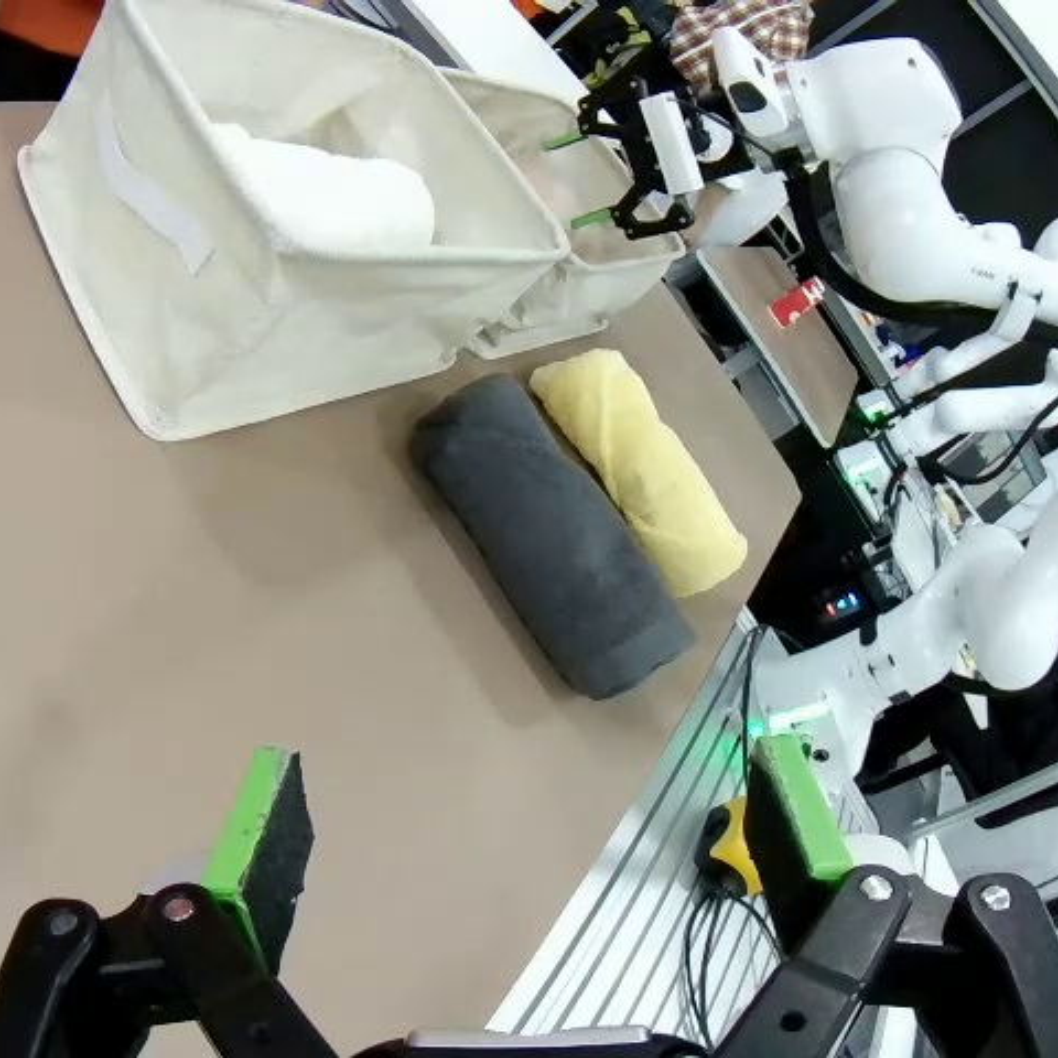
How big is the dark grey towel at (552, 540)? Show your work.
Physical size ≈ 20.3 cm
Edges: (455, 396), (645, 678)
Size in the image = sqrt((645 - 455)^2 + (678 - 396)^2) = 340 px
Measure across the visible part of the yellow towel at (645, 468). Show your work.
Physical size ≈ 21.4 cm
Edges: (570, 360), (722, 579)
Size in the image = sqrt((722 - 570)^2 + (579 - 360)^2) = 267 px
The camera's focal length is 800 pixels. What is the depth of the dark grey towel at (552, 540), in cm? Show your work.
Depth = focal length * physical size / size in the image = 800 * 20.3 / 340 = 47.8 cm
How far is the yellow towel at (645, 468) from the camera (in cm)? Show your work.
Depth = focal length * physical size / size in the image = 800 * 21.4 / 267 = 64.1 cm
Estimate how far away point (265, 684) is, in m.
0.354
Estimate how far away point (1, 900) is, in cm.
22.3
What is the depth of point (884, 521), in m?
1.933
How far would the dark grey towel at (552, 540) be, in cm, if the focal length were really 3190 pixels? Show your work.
Depth = focal length * physical size / size in the image = 3190 * 20.3 / 340 = 190.5 cm
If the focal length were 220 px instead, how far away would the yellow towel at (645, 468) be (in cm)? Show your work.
Depth = focal length * physical size / size in the image = 220 * 21.4 / 267 = 17.6 cm
